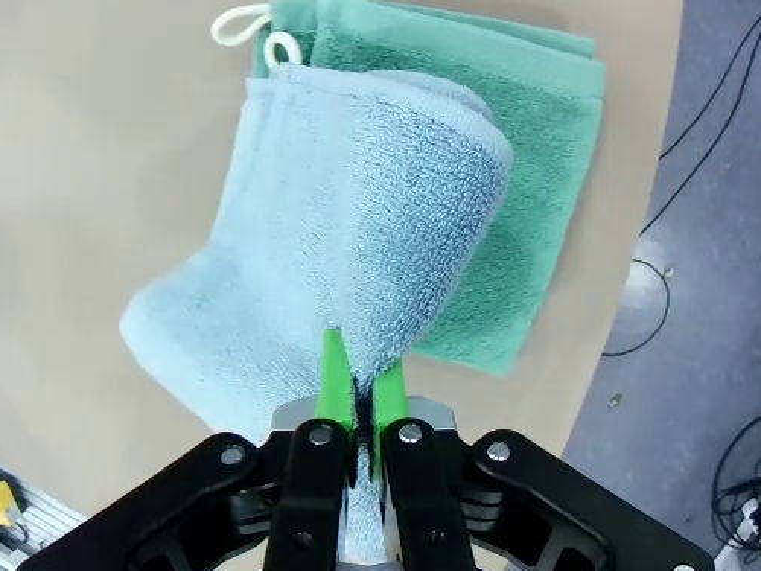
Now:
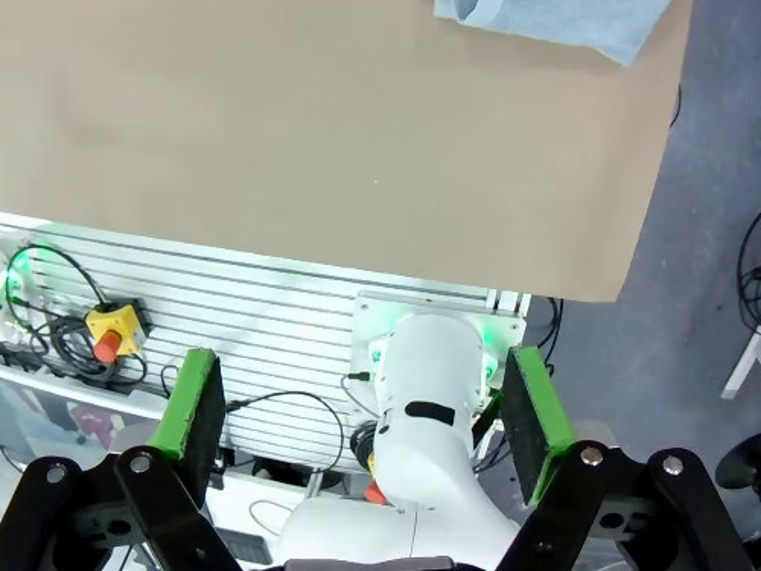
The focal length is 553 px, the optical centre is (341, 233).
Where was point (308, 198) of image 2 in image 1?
[107, 480]
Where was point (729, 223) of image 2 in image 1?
[710, 436]
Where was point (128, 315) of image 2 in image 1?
[2, 492]
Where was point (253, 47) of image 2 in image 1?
[42, 318]
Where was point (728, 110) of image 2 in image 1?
[722, 317]
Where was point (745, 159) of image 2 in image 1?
[735, 370]
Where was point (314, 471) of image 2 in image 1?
out of view
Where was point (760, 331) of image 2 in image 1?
[732, 543]
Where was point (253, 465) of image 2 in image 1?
out of view
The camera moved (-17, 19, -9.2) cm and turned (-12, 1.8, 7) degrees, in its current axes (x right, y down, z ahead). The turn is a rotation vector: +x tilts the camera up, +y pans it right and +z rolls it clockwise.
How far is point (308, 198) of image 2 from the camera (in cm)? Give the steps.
In image 1: (107, 480)
Lens distortion: too large to triangulate
Depth ≈ 56.2 cm
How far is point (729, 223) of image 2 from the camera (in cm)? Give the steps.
In image 1: (710, 436)
Lens distortion: too large to triangulate
Depth ≈ 133.7 cm
